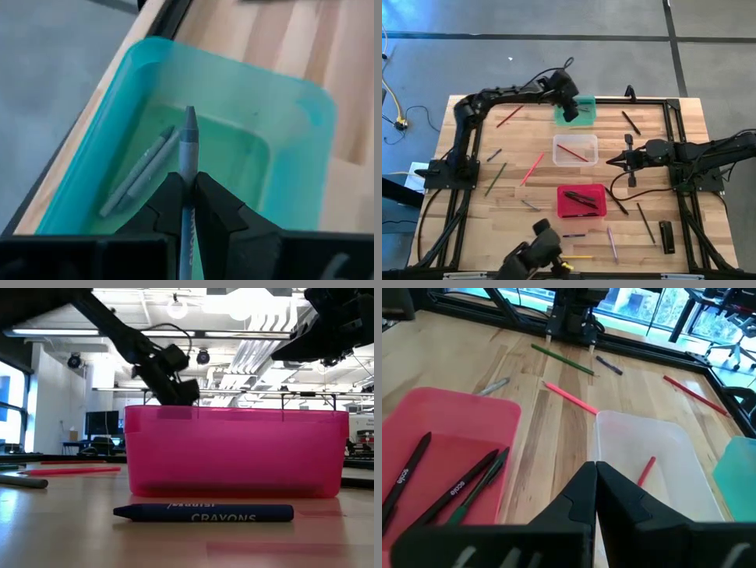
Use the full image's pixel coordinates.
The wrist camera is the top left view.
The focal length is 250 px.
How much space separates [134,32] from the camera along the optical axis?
25.9 cm

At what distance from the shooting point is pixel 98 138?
16.9cm

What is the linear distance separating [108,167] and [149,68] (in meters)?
0.09

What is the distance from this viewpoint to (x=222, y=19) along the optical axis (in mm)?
277

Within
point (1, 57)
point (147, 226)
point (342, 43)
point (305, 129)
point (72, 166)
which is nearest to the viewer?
point (147, 226)

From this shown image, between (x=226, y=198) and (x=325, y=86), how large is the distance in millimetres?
222

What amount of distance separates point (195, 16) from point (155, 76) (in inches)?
4.42

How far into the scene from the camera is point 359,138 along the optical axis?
232 millimetres

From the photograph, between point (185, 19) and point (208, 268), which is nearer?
point (208, 268)

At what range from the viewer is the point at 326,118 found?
0.529ft

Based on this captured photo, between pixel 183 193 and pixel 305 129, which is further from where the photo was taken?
pixel 305 129

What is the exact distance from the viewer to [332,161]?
8.77 inches

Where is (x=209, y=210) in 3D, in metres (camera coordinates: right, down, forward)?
(0.006, 0.020, 0.072)

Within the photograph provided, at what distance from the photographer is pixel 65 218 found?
0.518 feet

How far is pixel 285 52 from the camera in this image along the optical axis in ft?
0.87

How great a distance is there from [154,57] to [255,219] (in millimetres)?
154

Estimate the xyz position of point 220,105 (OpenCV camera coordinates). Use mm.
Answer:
(28, -30, 221)
